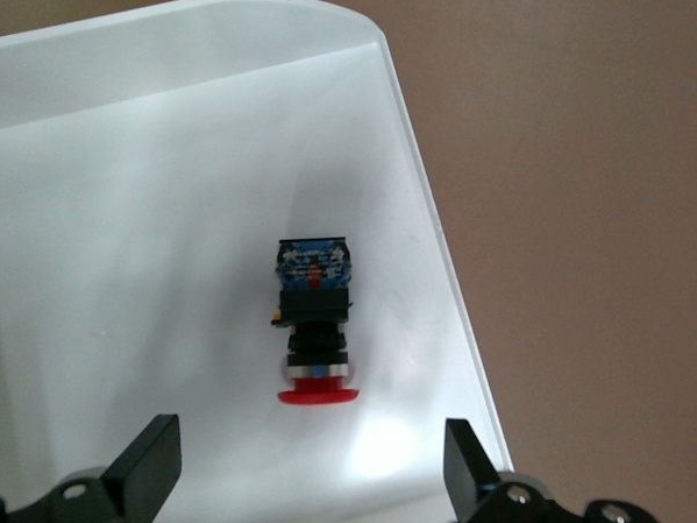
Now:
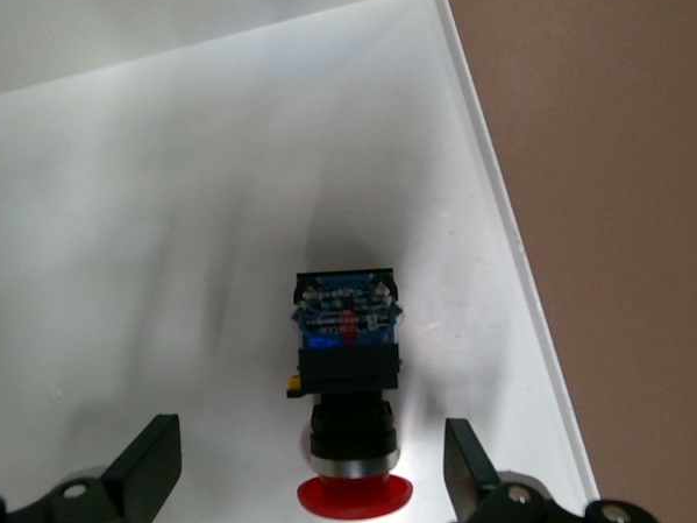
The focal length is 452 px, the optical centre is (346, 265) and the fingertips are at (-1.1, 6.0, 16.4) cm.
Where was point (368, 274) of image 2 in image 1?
[329, 240]
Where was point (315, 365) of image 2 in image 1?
[291, 302]
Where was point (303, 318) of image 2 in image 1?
[283, 270]
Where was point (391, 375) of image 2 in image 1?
[343, 309]
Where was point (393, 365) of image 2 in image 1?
[345, 302]
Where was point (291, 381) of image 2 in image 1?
[274, 314]
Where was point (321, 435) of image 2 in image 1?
[294, 350]
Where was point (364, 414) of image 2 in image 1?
[325, 335]
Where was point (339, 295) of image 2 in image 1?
[308, 254]
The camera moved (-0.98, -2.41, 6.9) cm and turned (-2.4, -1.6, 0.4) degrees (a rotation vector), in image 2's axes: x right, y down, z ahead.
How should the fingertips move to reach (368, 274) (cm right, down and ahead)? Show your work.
Match in image 1: (329, 240)
Lens distortion: small
With the camera's turn undone = (329, 240) rotated by (2.4, 1.6, -0.4) degrees = (341, 221)
Shift in y = 221 - 274 = -53 px
Pixels from centre = 221 - 265 = -44 px
Depth = (focal length × move down - pixels from centre × move ahead) / shift = (452 × (-2.41) - (-44) × 6.9) / (-53) = (-1089.32 - (-303.6)) / (-53) = -785.72 / (-53) = 14.8 cm
Right of the camera = (x - centre x) × depth / focal length = (368 - 346) × 14.8 / 452 = 0.7 cm
Down from the camera = (y - centre y) × depth / focal length = (274 - 265) × 14.8 / 452 = 0.3 cm
From the fingertips = (right, down, depth) - fingertips = (0.7, 0.3, 14.8) - (-1.1, 6.0, 16.4) = (1.8, -5.7, -1.6) cm
Between the fingers? no
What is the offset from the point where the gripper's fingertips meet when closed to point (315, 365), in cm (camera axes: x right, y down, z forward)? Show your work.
Match in image 1: (291, 302)
Lens distortion: small
With the camera's turn undone = (291, 302) rotated by (2.4, 1.6, -0.4) degrees = (304, 283)
Shift in y = 283 - 365 = -82 px
Pixels from centre = 283 - 265 = 18 px
Depth = (focal length × move down - pixels from centre × move ahead) / shift = (452 × (-2.41) - 18 × 6.9) / (-82) = (-1089.32 - 124.2) / (-82) = -1213.52 / (-82) = 14.8 cm
Right of the camera = (x - centre x) × depth / focal length = (315 - 346) × 14.8 / 452 = -1.0 cm
Down from the camera = (y - centre y) × depth / focal length = (365 - 265) × 14.8 / 452 = 3.3 cm
From the fingertips = (right, down, depth) - fingertips = (-1.0, 3.3, 14.8) - (-1.1, 6.0, 16.4) = (0.1, -2.7, -1.6) cm
Between the fingers? no
